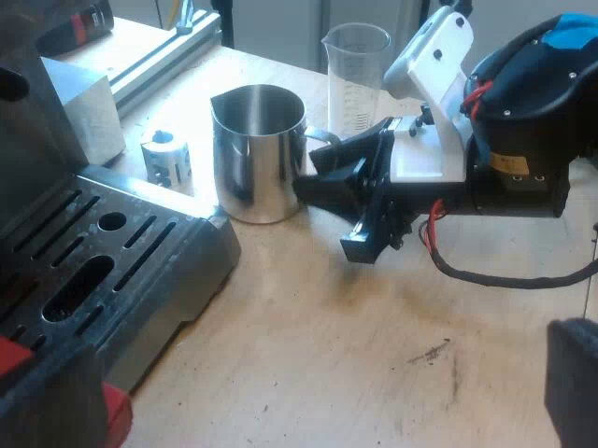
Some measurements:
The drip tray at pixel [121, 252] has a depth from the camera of 37.2 cm.
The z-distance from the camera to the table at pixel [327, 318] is 41.3 cm.
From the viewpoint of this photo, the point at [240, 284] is 43.3 cm away.
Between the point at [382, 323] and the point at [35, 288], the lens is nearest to the point at [35, 288].
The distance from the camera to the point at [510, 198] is 34.3 cm.
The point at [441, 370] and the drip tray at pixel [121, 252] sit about 22.7 cm from each other.
